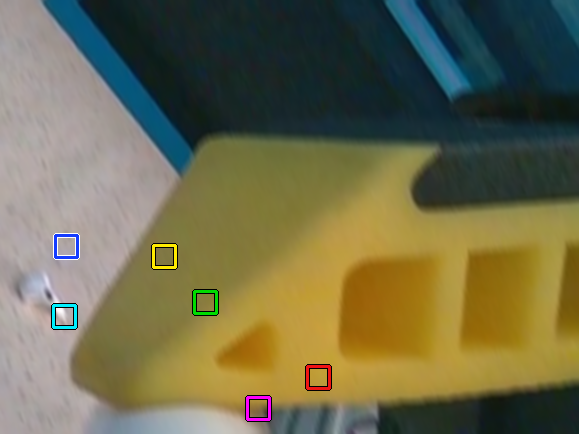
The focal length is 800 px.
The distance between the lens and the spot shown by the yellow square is 8.3 cm.
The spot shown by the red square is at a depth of 7.7 cm.
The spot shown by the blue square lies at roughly 49.8 cm from the camera.
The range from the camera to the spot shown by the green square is 7.4 cm.
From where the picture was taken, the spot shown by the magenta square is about 7.9 cm away.
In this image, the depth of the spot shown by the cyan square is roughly 45.6 cm.
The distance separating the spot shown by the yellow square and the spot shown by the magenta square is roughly 1.9 cm.
